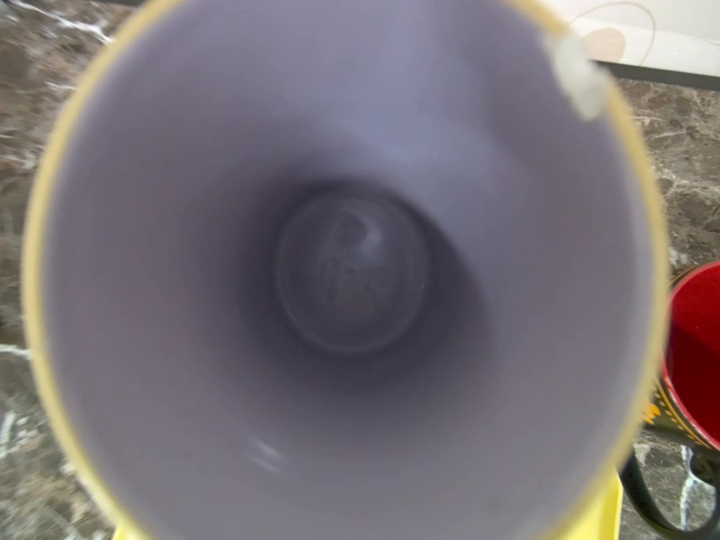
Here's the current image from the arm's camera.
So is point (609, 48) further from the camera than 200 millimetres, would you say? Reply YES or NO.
YES.
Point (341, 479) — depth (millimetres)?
About 69 millimetres.
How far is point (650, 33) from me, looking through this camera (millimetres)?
About 320 millimetres.
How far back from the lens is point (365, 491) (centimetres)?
About 6.2 centimetres.
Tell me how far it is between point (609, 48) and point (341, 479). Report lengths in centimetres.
About 47.8 centimetres.
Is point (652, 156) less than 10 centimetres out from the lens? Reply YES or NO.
NO.
